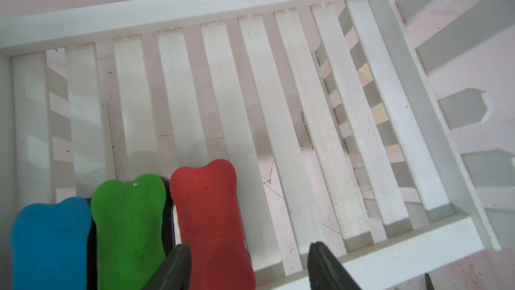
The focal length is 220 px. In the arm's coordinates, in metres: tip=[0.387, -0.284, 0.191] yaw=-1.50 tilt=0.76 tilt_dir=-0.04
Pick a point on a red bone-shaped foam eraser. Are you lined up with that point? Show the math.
Red bone-shaped foam eraser: at (211, 235)
Where the gripper would land if lowered straight down: (246, 245)
Offset right in the image ≈ -0.018 m
Offset up in the image ≈ 0.005 m
Image right, in the arm's axes = (cos(yaw), sin(yaw)) = (cos(-1.50), sin(-1.50)) = (0.071, -0.997)
Image up, in the arm's axes = (-sin(yaw), cos(yaw)) = (0.997, 0.071)
Move = offset right × image right + offset up × image up = -0.018 × (0.071, -0.997) + 0.005 × (0.997, 0.071) = (0.004, 0.018) m
Goal = tip + move = (0.387, -0.284) + (0.004, 0.018) = (0.391, -0.266) m
Distance to move = √(0.004² + 0.018²) = 0.018 m
Lined up (within 0.02 m)? 0.018 < 0.02, so yes
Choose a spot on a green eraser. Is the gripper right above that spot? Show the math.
Green eraser: at (127, 245)
Where the gripper would land if lowered straight down: (246, 245)
Offset right in the image ≈ -0.060 m
Offset up in the image ≈ 0.001 m
Image right, in the arm's axes = (cos(yaw), sin(yaw)) = (cos(-1.50), sin(-1.50)) = (0.071, -0.997)
Image up, in the arm's axes = (-sin(yaw), cos(yaw)) = (0.997, 0.071)
Move = offset right × image right + offset up × image up = -0.060 × (0.071, -0.997) + 0.001 × (0.997, 0.071) = (-0.003, 0.060) m
Goal = tip + move = (0.387, -0.284) + (-0.003, 0.060) = (0.384, -0.224) m
Distance to move = √((-0.003)² + 0.060²) = 0.060 m
Lined up (within 0.02 m)? 0.060 ≥ 0.02, so no
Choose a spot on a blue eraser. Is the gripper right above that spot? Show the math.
Blue eraser: at (50, 262)
Where the gripper would land if lowered straight down: (246, 245)
Offset right in the image ≈ -0.096 m
Offset up in the image ≈ -0.005 m
Image right, in the arm's axes = (cos(yaw), sin(yaw)) = (cos(-1.50), sin(-1.50)) = (0.071, -0.997)
Image up, in the arm's axes = (-sin(yaw), cos(yaw)) = (0.997, 0.071)
Move = offset right × image right + offset up × image up = -0.096 × (0.071, -0.997) + (-0.005) × (0.997, 0.071) = (-0.012, 0.095) m
Goal = tip + move = (0.387, -0.284) + (-0.012, 0.095) = (0.375, -0.189) m
Distance to move = √((-0.012)² + 0.095²) = 0.096 m
Lined up (within 0.02 m)? 0.096 ≥ 0.02, so no
